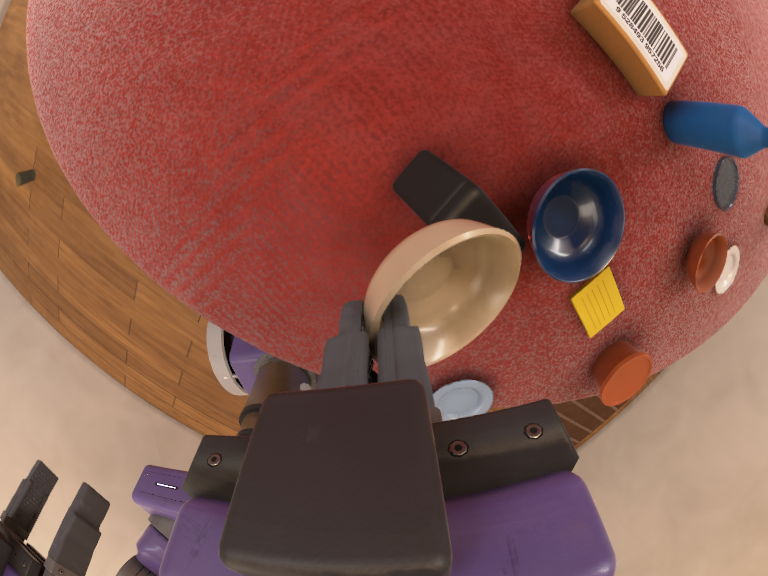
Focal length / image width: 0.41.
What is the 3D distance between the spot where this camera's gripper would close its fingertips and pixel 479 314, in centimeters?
6.4

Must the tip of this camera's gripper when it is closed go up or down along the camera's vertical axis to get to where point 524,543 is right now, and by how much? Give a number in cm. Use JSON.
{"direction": "down", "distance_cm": 2.8}

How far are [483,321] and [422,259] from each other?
0.276 feet

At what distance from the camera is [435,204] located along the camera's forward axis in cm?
23.0

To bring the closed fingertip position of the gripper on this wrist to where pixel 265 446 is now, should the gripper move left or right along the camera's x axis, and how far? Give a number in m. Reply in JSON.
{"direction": "left", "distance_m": 0.016}

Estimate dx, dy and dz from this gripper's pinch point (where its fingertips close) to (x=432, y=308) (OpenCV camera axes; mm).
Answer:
(32, -5, 25)

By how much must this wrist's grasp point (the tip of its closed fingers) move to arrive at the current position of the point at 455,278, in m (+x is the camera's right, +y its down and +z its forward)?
(0.044, -0.022, 0.019)

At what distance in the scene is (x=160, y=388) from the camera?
1.441m

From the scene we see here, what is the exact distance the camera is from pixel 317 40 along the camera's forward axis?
0.737 ft

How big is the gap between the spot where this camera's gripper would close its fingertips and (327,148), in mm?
197

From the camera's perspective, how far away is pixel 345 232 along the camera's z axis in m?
0.313

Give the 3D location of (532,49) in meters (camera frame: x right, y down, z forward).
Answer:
(0.149, -0.240, 0.226)

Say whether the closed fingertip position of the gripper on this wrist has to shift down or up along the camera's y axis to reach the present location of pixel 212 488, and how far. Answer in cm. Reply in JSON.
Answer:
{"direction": "down", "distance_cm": 3.1}

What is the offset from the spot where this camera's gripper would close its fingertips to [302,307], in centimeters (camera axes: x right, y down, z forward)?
(-9.1, 0.6, 19.4)

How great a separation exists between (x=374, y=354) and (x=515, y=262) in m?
0.084

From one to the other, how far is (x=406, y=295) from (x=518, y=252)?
6.3cm

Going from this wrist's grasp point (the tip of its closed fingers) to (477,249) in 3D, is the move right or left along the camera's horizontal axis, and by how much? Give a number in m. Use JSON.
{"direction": "right", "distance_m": 0.053}

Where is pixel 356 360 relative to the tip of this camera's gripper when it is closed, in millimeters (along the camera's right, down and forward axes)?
(-7, 9, -47)

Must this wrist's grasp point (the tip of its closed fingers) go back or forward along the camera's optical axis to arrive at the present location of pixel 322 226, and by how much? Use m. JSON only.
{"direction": "forward", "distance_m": 0.152}

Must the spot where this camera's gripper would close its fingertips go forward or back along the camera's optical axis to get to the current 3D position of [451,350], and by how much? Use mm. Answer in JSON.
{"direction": "forward", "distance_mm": 22}
